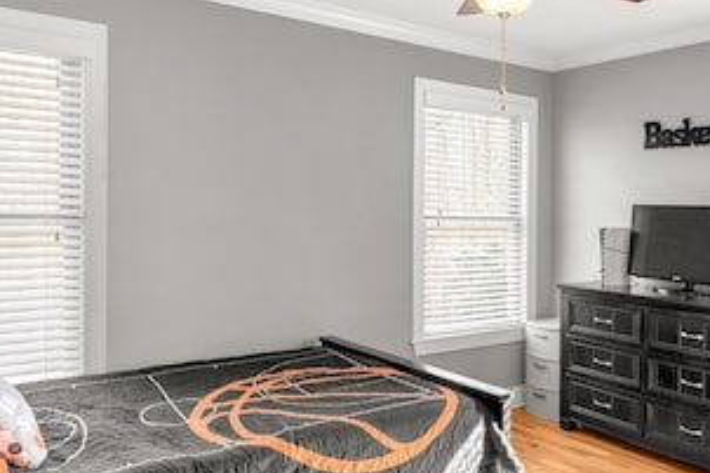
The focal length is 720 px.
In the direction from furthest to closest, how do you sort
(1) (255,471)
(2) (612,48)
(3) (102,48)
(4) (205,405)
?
(2) (612,48)
(3) (102,48)
(4) (205,405)
(1) (255,471)

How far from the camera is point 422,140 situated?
457 centimetres

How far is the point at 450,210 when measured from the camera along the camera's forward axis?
4.75 meters

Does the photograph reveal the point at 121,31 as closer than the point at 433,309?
Yes

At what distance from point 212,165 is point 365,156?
92 centimetres

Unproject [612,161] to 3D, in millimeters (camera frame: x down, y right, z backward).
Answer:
(-525, 1798, -4745)

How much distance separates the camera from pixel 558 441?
14.2ft

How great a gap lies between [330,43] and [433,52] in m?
0.75

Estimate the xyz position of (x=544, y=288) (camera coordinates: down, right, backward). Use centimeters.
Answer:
(39, 142, -521)

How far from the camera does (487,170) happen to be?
492 centimetres

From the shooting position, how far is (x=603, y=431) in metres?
4.27

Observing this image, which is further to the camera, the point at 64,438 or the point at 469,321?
the point at 469,321

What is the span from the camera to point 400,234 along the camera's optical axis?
4.50 m

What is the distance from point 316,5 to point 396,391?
7.28 feet

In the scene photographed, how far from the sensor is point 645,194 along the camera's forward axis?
4.50 metres

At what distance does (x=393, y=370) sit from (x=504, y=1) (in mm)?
1834

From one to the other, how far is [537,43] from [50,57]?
114 inches

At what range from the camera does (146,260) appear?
148 inches

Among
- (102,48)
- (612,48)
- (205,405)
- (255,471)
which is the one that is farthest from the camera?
(612,48)

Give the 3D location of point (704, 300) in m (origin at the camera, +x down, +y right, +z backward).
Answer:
(0.36, 1.97, -3.78)

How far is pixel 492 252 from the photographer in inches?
196

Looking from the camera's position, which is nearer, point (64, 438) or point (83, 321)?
point (64, 438)

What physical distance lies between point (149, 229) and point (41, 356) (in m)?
0.72
